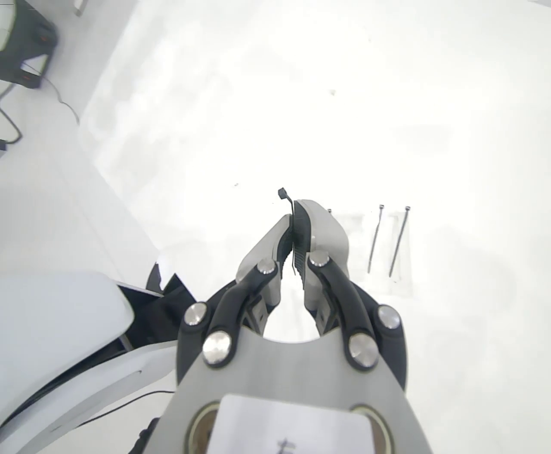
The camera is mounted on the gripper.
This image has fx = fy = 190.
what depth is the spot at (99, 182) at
153.2 cm

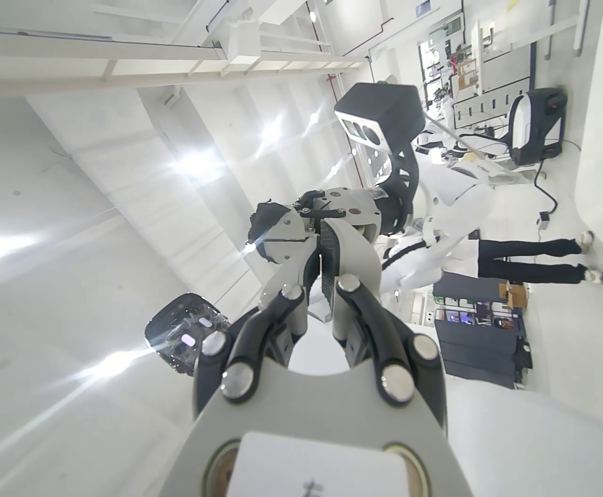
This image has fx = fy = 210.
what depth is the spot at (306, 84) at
649.2 cm

